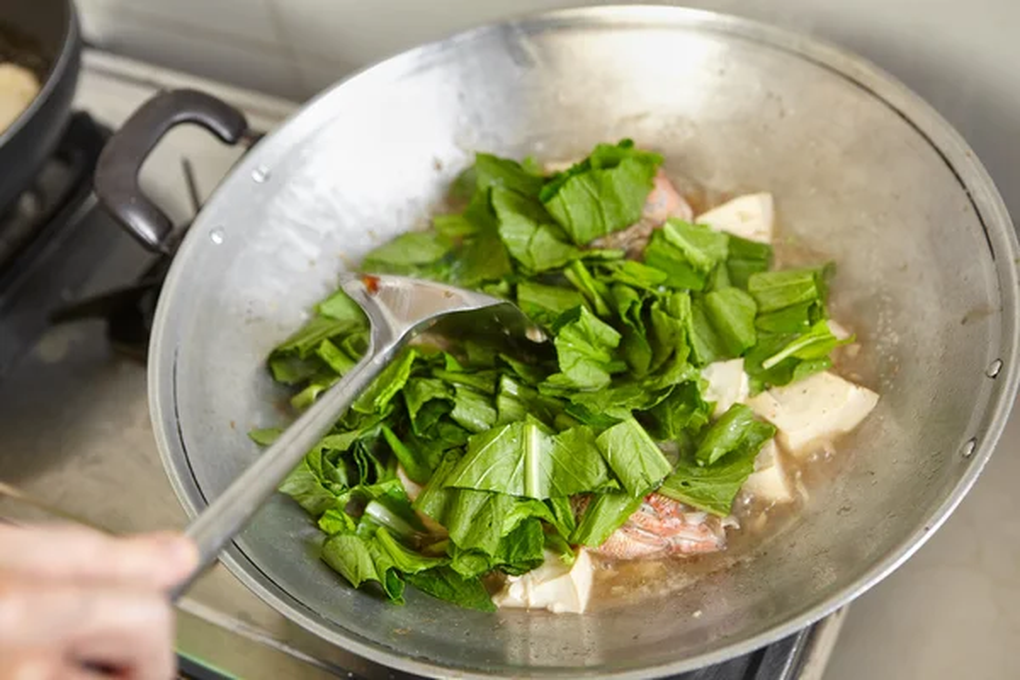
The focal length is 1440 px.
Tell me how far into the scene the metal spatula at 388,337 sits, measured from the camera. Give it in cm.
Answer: approx. 59.4 centimetres
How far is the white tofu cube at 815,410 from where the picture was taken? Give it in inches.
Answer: approx. 23.7 inches
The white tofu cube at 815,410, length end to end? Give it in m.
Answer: approx. 0.051 metres
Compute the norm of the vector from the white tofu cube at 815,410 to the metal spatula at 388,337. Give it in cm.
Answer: approx. 18.1 centimetres
